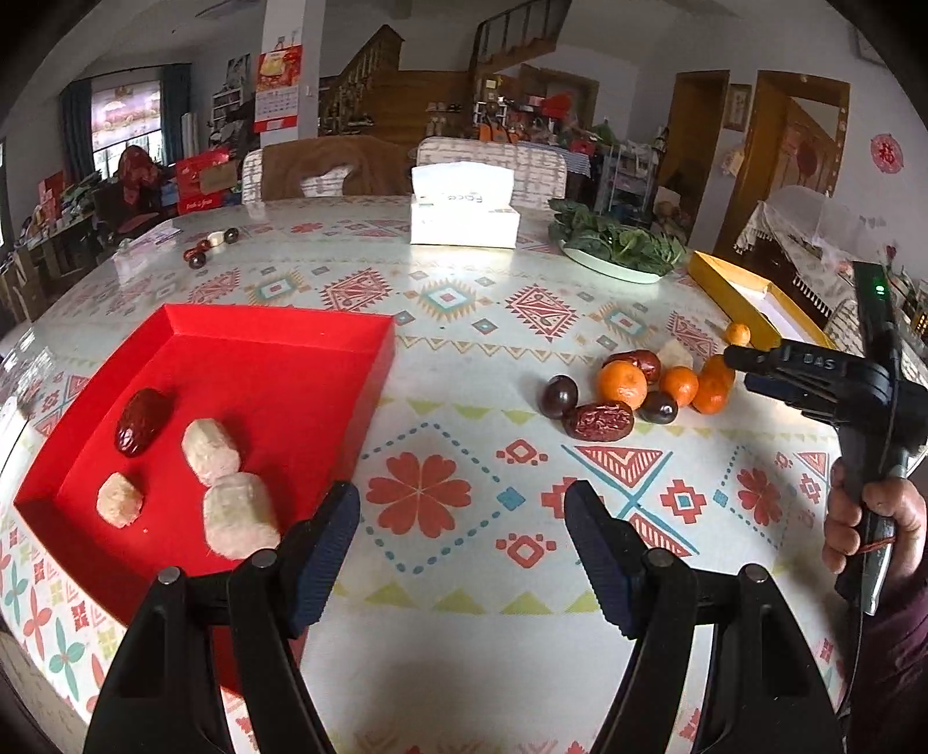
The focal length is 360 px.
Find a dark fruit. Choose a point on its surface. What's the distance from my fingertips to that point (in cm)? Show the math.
Where the fingertips would meet: pixel (462, 483), depth ≈ 13.1 cm
Dark fruit: pixel (562, 394), depth ≈ 21.8 cm
Forward = object depth - fingertip depth = 21.8 - 13.1 = 8.7 cm
Right of the fingertips ≈ 6.3 cm
Down from the fingertips ≈ -3.3 cm
Total distance = sqrt(forward^2 + right^2 + down^2) = sqrt(8.7^2 + 6.3^2 + (-3.3)^2) = 11.2 cm
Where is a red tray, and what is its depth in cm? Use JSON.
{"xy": [291, 380], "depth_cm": 22.9}
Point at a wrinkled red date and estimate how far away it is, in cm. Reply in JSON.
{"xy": [594, 422], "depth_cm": 20.4}
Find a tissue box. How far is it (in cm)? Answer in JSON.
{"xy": [475, 226], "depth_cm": 41.9}
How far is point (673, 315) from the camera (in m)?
0.375
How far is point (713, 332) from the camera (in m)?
0.360
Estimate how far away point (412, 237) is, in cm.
41.8
